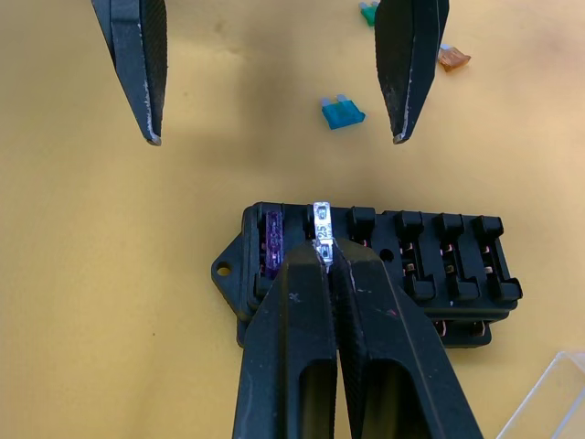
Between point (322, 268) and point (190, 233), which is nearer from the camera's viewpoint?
point (322, 268)

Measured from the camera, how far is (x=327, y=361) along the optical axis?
0.057 m

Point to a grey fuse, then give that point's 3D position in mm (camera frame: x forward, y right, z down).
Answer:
(322, 226), at (108, 9, 2)

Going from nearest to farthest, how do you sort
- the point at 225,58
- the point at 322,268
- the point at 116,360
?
the point at 322,268, the point at 116,360, the point at 225,58

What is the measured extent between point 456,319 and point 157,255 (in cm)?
11.4

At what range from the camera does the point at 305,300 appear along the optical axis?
0.067 meters

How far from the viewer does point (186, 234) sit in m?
0.145

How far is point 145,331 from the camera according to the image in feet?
0.416

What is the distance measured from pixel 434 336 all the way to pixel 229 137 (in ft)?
0.435

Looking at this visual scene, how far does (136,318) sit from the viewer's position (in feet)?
0.420

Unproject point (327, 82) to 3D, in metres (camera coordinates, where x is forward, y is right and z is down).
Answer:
(0.195, 0.019, -0.073)

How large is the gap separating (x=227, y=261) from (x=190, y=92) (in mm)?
92

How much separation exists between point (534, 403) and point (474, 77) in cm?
17.9

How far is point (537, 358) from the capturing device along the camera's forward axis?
14.8 cm

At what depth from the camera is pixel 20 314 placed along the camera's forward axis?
0.122 m

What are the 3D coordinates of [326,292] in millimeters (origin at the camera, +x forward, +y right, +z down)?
(69, 7, 14)

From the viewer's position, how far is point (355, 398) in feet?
0.206

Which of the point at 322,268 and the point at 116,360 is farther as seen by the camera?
the point at 116,360
